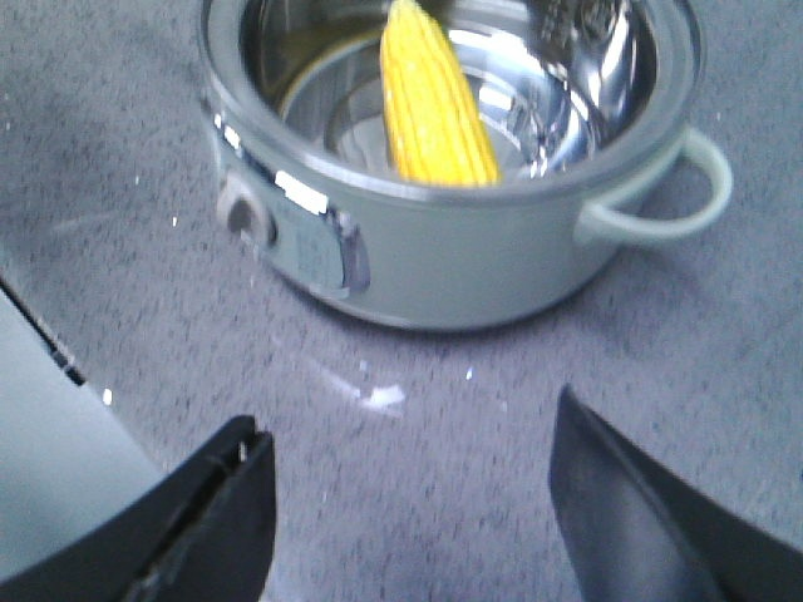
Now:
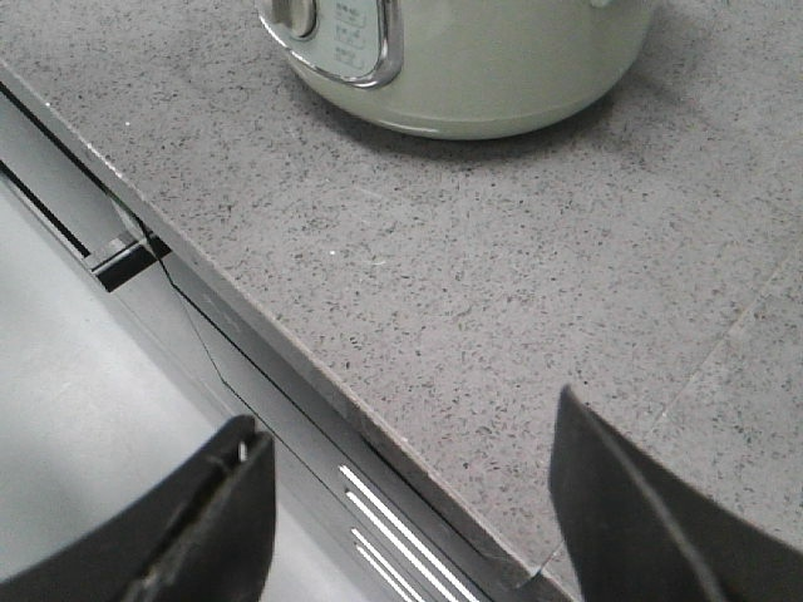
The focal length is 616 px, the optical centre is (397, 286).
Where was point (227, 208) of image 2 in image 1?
[185, 405]
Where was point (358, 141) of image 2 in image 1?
[328, 316]
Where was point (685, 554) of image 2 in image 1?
on the gripper
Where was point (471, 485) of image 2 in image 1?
out of view
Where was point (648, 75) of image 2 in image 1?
hidden
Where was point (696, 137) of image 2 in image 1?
[687, 312]
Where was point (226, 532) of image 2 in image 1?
on the gripper
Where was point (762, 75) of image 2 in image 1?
[760, 230]
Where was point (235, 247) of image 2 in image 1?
hidden
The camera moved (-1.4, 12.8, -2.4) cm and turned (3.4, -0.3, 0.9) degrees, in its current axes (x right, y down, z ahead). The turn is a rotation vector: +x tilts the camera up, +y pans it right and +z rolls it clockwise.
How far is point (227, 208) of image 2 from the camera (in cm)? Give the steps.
In image 1: (185, 405)
Lens distortion: small
Without the rotation = (185, 405) rotated by (-3.4, 0.3, -0.9) degrees = (188, 447)
Disparity in y = 447 − 208 = 239 px
Pixels from centre = 447 − 286 = 161 px
Depth = (focal length × move down − pixels from centre × move ahead) / disparity = (616 × 12.8 − 161 × (-2.4)) / 239 = (7884.8 − (-386.4)) / 239 = 8271.2 / 239 = 34.6 cm
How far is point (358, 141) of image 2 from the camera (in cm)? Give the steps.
In image 1: (328, 316)
Lens distortion: small
Without the rotation = (328, 316) rotated by (-3.4, 0.3, -0.9) degrees = (332, 354)
Disparity in y = 354 − 141 = 213 px
Pixels from centre = 354 − 286 = 68 px
Depth = (focal length × move down − pixels from centre × move ahead) / disparity = (616 × 12.8 − 68 × (-2.4)) / 213 = (7884.8 − (-163.2)) / 213 = 8048 / 213 = 37.8 cm
